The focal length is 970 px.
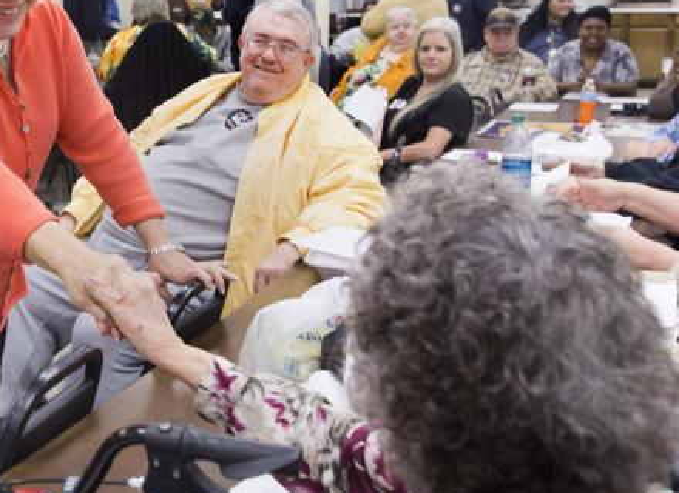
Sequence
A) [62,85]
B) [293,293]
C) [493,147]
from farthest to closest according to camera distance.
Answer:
[493,147]
[293,293]
[62,85]

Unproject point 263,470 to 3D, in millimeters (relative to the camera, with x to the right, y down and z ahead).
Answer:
(-59, 174, 753)

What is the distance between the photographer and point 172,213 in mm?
2539

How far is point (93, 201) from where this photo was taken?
2.51m

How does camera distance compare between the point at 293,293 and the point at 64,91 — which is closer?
the point at 64,91

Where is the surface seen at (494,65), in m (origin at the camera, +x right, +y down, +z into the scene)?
(0.90, -1.06, 5.76)

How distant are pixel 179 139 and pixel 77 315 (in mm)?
588

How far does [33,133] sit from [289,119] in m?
1.07

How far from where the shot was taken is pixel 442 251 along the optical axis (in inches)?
29.6

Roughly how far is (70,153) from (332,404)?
2.68 ft

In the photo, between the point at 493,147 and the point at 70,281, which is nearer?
the point at 70,281

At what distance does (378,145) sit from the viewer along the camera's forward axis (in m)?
4.21

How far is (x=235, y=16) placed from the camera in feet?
21.1

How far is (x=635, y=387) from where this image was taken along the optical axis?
734 mm

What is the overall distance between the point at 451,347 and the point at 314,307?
861 millimetres

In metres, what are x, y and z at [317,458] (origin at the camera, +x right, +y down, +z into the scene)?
(-0.03, 0.24, 1.11)

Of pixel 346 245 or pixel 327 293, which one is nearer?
pixel 327 293

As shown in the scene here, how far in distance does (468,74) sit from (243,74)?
11.0 ft

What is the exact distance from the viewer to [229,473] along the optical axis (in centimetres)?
77

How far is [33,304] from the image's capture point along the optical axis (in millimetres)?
2307

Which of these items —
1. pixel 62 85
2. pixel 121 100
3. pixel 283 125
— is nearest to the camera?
pixel 62 85

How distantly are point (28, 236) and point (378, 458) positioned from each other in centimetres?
54

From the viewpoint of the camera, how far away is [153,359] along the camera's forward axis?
127 centimetres
